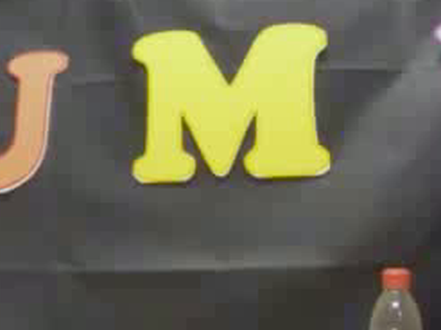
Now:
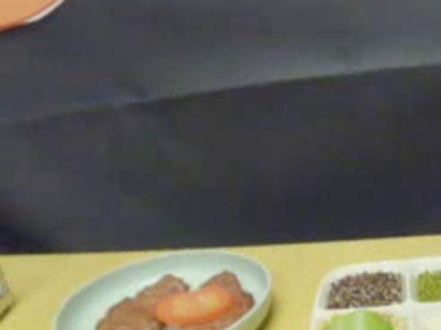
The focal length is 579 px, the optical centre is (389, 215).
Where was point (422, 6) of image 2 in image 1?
[280, 219]
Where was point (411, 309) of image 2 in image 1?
out of view
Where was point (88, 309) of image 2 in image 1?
out of view
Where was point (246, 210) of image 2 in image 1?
out of view
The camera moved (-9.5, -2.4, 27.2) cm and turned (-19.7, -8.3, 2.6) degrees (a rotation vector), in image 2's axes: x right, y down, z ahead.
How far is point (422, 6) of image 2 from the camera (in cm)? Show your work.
In image 1: (280, 219)
Lens distortion: too large to triangulate
Depth by eye ~ 67.8 cm
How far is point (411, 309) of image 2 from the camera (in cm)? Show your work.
In image 1: out of view, so can't triangulate
Depth by eye ~ 46.3 cm
